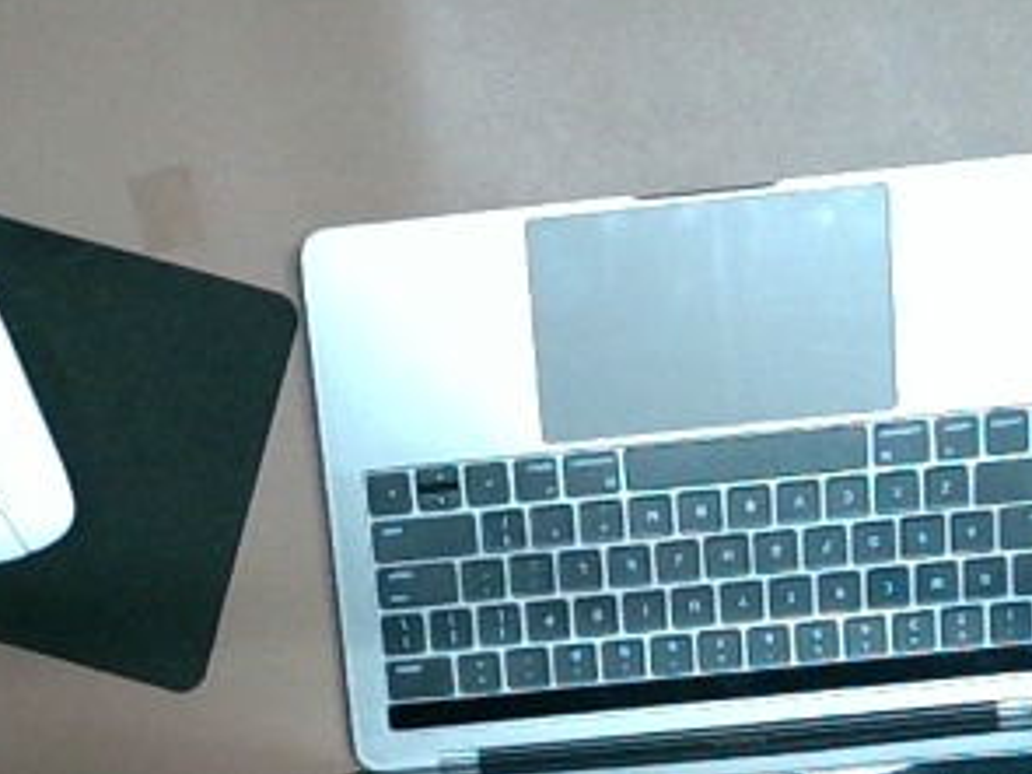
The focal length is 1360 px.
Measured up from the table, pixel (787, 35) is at 0.0 cm.
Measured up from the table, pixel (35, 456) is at 2.0 cm.
